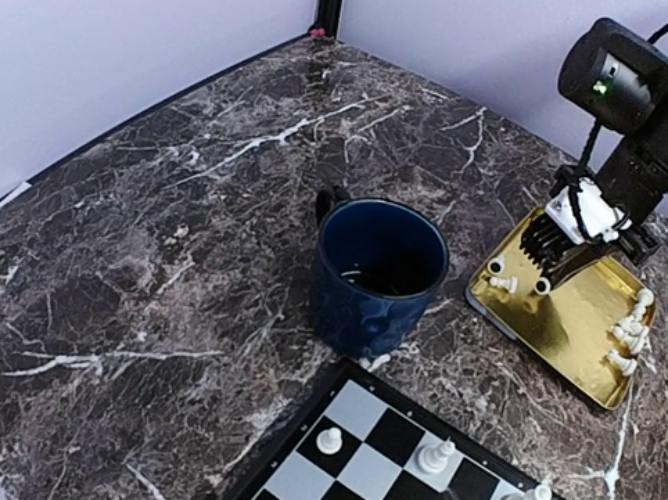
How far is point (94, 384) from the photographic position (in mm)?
299

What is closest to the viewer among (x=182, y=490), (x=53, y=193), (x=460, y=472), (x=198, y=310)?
(x=182, y=490)

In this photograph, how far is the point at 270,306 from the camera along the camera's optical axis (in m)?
0.368

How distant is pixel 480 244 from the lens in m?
0.453

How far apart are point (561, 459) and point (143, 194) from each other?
0.433 m

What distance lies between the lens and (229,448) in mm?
289

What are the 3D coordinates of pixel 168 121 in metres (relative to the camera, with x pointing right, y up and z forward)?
(-0.187, 0.150, 0.510)

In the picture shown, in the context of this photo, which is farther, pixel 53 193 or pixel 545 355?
pixel 53 193

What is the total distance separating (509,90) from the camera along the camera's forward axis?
0.677 meters

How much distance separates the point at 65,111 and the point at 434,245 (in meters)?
0.401

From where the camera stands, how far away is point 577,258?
14.40 inches

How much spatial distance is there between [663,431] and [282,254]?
38.6cm

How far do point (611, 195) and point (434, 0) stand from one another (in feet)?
1.556

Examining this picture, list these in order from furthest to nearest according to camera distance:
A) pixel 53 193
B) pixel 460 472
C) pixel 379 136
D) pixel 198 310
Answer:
pixel 379 136
pixel 53 193
pixel 198 310
pixel 460 472

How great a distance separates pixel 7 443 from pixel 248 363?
187 millimetres

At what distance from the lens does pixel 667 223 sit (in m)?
0.549

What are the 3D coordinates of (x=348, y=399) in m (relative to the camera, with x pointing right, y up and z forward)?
(0.011, -0.100, 0.309)

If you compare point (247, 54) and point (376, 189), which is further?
point (247, 54)

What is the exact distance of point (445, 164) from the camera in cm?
53.2

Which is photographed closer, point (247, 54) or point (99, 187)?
point (99, 187)

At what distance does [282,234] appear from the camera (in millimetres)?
420

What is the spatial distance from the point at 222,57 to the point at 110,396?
49.4cm

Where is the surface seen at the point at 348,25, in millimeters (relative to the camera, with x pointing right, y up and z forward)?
(32, 393, 774)
